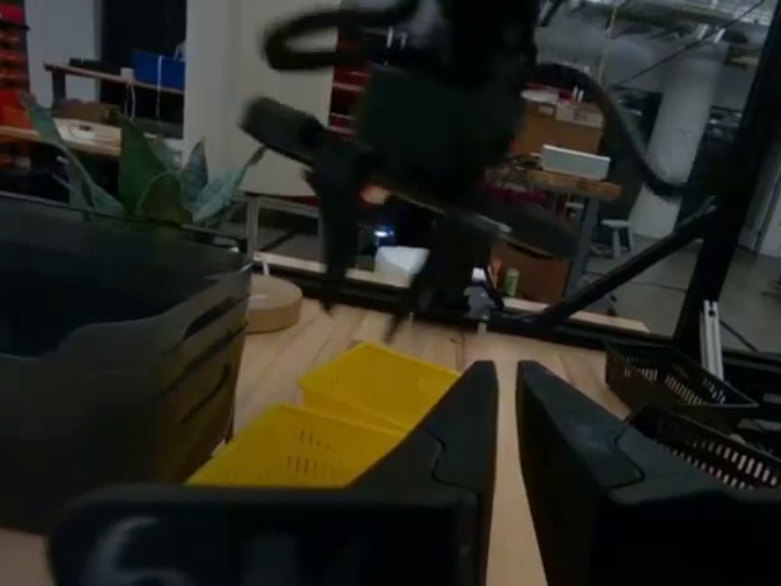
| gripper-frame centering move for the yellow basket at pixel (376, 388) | 9.3 centimetres to the left, then 18.7 centimetres down |
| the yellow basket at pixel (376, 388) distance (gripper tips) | 38.9 centimetres |
